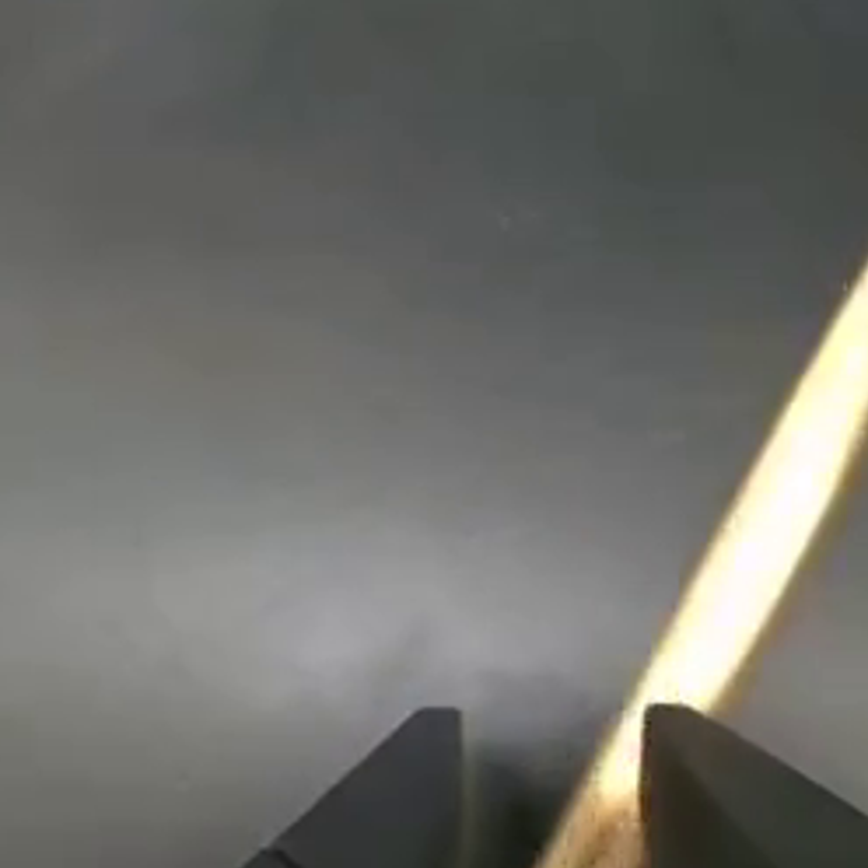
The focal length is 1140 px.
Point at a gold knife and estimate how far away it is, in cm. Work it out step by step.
Pixel: (796, 453)
Edges: (681, 604), (762, 646)
Apparent size = √((762 − 681)² + (646 − 604)²) = 91 px
True size ≈ 1.1 cm
Depth = focal length × true size / apparent size = 1140 × 1.1 / 91 = 13.8 cm
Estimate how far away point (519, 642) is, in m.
0.140
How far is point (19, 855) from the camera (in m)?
0.143
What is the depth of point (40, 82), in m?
0.166
